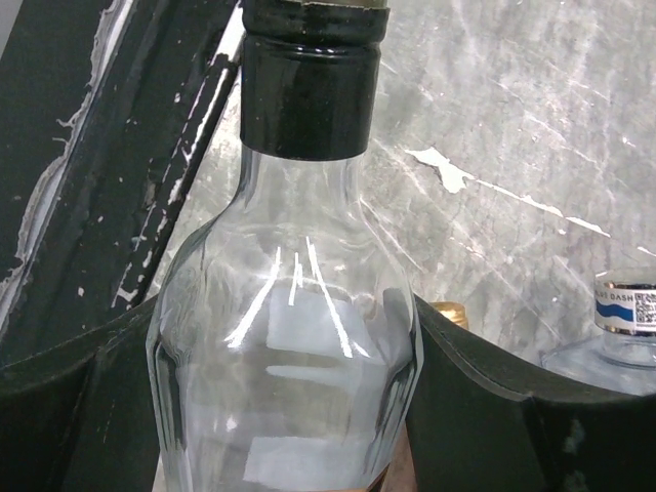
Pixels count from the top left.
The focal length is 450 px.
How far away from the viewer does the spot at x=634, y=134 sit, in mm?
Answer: roughly 243 mm
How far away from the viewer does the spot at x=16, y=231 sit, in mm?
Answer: roughly 232 mm
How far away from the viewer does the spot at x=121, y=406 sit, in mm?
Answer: roughly 89 mm
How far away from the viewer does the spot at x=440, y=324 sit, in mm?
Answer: roughly 108 mm
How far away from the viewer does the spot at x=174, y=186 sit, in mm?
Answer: roughly 238 mm
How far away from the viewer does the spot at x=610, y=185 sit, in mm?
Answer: roughly 244 mm
